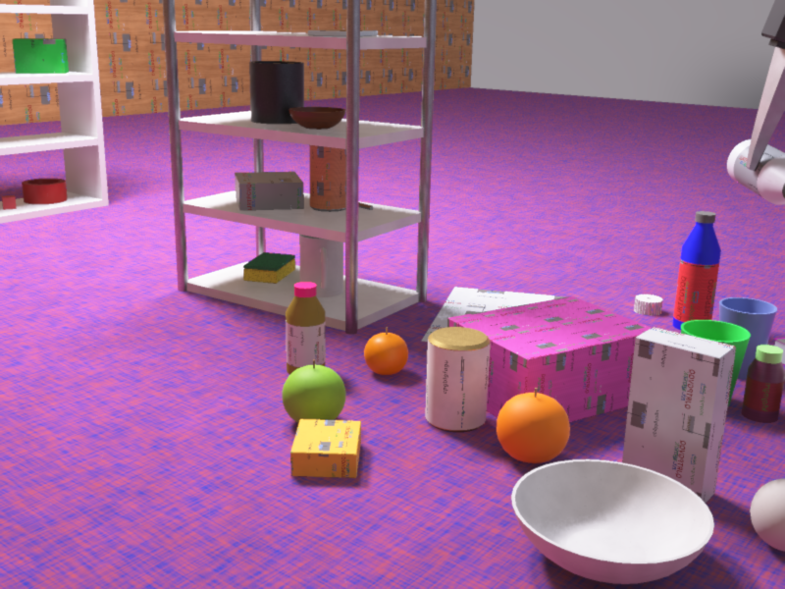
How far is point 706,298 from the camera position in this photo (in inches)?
55.26

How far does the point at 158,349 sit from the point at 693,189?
1868 millimetres

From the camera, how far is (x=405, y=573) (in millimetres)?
789

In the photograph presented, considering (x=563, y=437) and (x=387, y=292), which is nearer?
(x=563, y=437)

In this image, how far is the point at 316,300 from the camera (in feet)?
3.937

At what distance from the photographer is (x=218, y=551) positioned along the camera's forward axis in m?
0.816

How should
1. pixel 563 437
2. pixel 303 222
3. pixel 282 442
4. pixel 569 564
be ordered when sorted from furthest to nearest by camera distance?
pixel 303 222 > pixel 282 442 > pixel 563 437 > pixel 569 564

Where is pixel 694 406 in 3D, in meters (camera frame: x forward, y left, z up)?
(0.882, -0.299, -0.111)

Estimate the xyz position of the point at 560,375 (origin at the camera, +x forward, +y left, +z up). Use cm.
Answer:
(106.3, -20.1, -9.7)

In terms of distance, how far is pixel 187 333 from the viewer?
4.498ft

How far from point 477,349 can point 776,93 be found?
0.414 metres

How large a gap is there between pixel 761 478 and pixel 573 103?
4645 millimetres

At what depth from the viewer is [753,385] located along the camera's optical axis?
3.608ft

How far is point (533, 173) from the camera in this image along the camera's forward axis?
287.7 centimetres

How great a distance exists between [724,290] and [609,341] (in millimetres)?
662

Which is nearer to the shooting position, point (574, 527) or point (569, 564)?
point (569, 564)

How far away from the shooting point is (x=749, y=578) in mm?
792
